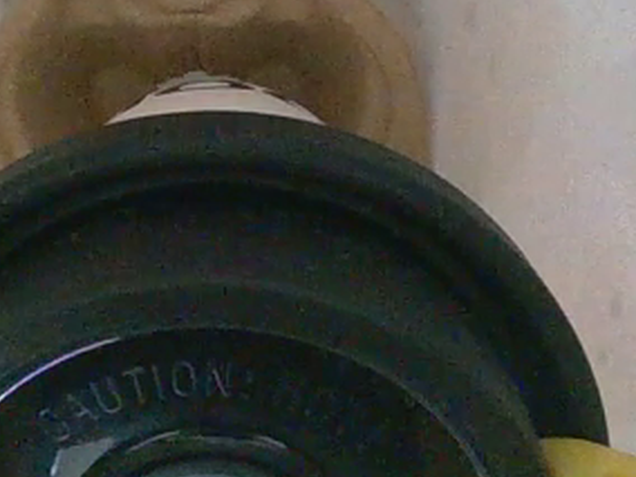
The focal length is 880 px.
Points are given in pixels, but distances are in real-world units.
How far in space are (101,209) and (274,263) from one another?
19mm

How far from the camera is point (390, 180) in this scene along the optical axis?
0.089 metres

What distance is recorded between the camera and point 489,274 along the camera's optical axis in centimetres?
9.5

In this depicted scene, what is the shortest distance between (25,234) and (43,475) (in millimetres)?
24

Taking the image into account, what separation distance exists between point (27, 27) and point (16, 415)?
146 mm

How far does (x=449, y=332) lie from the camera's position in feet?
0.282

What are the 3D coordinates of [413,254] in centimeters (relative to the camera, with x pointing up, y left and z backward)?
(-0.1, -1.0, -9.3)

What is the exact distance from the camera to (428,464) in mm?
85

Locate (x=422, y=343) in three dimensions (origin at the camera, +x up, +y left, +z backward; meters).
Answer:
(-0.009, -0.009, -0.081)

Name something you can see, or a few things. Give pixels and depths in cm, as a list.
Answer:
- takeout coffee (209, 296): 7.6 cm

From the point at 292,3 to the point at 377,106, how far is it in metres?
0.034

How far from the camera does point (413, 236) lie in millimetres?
92

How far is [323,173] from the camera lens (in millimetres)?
87

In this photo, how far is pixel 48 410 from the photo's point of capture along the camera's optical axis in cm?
7.9

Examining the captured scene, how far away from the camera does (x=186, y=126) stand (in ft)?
0.283
